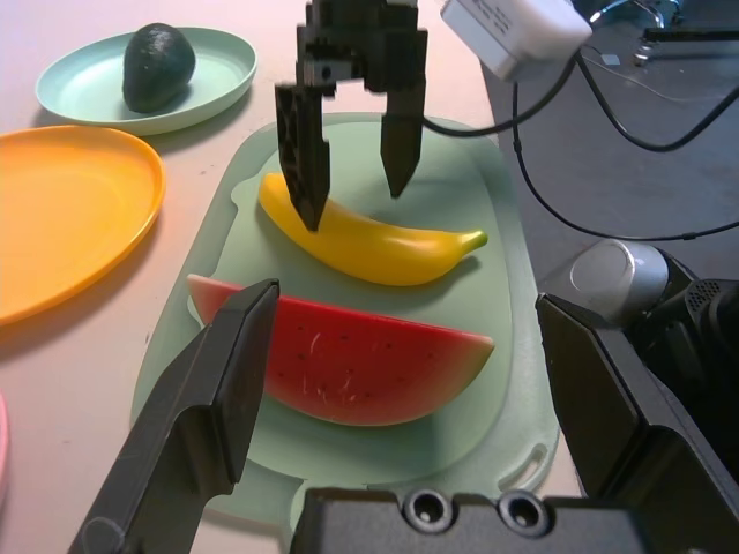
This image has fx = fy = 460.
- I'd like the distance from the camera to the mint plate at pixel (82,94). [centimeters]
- The mint plate at pixel (82,94) is at a depth of 40.3 centimeters.
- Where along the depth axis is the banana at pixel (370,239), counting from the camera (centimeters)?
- The camera sees the banana at pixel (370,239) at a depth of 24.0 centimeters.
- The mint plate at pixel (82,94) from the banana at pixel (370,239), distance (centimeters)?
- distance from the mint plate at pixel (82,94) to the banana at pixel (370,239) is roughly 33.6 centimeters
